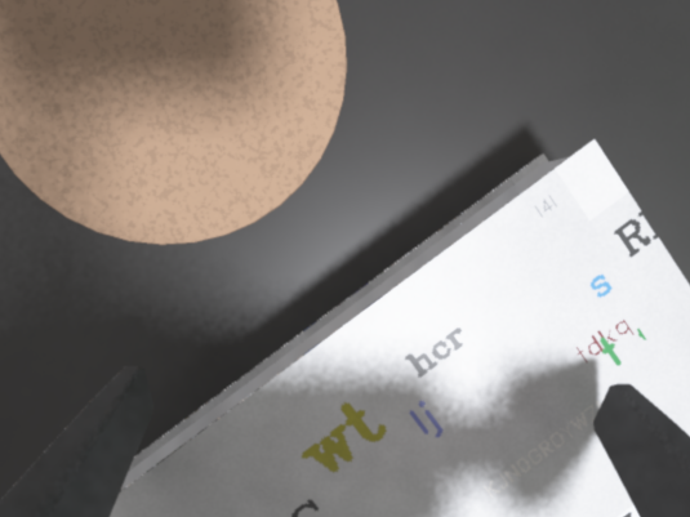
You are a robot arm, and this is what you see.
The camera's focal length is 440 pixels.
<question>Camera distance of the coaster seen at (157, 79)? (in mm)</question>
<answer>104 mm.</answer>
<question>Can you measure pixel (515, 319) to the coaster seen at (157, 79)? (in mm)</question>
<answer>100 mm.</answer>
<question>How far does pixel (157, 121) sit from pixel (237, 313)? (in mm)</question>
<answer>51 mm.</answer>
